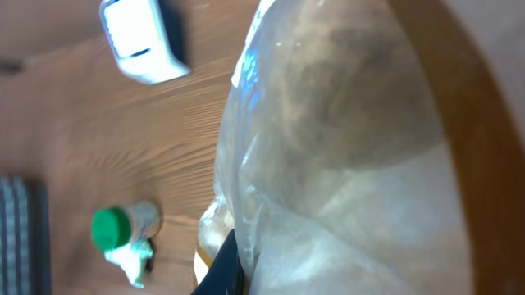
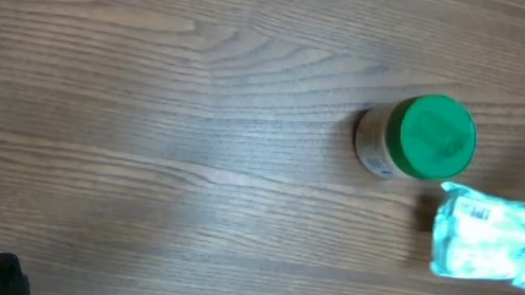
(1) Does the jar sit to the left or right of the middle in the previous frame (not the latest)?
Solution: left
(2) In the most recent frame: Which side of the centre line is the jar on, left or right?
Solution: right
